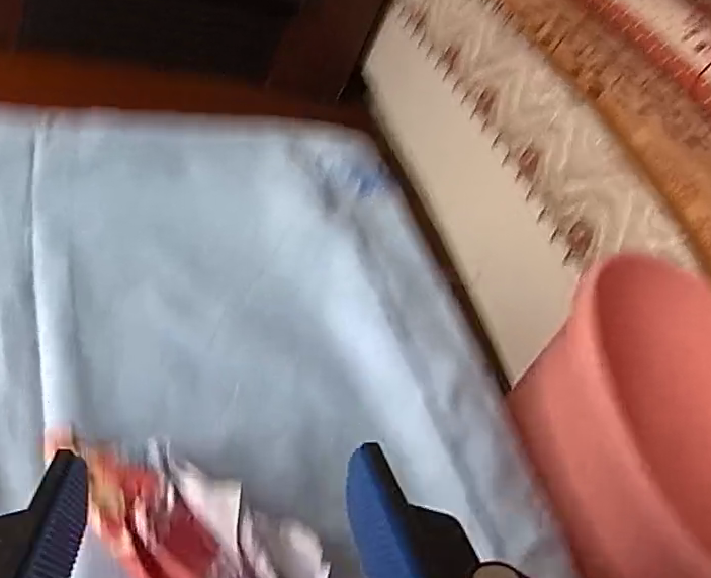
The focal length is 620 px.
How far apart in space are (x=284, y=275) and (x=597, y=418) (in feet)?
0.49

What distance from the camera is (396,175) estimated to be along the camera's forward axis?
1296mm

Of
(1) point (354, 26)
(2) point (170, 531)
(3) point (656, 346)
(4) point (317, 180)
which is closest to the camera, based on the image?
(2) point (170, 531)

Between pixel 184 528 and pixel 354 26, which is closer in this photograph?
pixel 184 528

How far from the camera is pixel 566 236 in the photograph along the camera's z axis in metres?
0.81

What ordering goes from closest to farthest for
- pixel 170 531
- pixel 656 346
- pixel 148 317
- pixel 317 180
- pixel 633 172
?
1. pixel 170 531
2. pixel 148 317
3. pixel 317 180
4. pixel 656 346
5. pixel 633 172

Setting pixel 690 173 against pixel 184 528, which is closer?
pixel 184 528

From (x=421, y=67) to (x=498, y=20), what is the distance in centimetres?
23.8

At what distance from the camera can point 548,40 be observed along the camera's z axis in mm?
838

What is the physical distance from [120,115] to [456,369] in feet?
3.33

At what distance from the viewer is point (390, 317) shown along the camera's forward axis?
264 millimetres

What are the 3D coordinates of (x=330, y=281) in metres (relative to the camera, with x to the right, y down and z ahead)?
(-0.011, -0.003, 0.266)

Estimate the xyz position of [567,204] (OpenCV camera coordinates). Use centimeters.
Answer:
(29.3, -11.2, 81.0)

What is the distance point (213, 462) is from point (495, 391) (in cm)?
12.9

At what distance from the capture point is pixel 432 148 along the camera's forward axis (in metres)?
1.13

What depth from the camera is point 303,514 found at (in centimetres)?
19.8

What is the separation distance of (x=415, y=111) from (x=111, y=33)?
0.63 metres

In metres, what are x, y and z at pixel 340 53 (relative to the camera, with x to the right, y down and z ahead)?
(-0.017, -0.518, 1.311)

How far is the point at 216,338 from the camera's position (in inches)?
9.03

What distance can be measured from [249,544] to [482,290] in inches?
33.02

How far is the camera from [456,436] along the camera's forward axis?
0.779 feet

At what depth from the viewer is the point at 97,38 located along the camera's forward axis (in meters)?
1.12

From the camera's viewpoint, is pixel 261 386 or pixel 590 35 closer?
pixel 261 386
